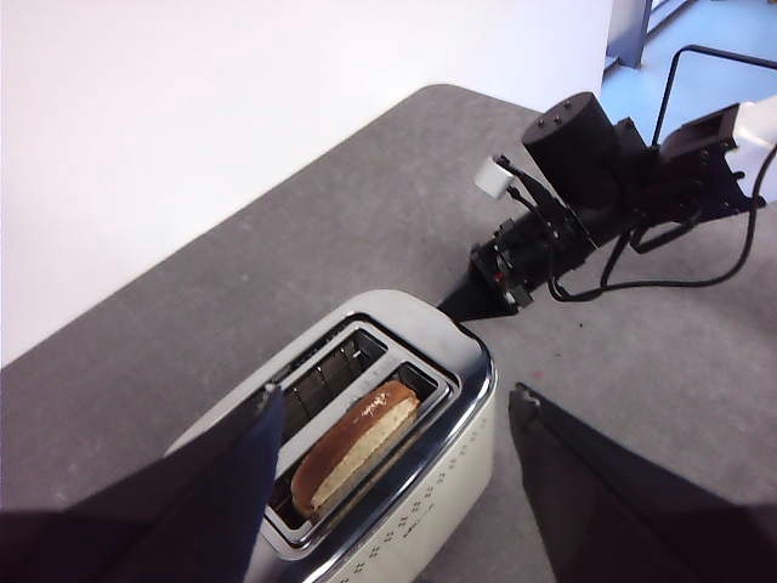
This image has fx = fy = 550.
TCP correction for the toaster at (412, 511) = 10 millimeters to the right, then 204 millimeters down
remaining stroke from fingertips to the toaster at (412, 511) = 189 millimeters
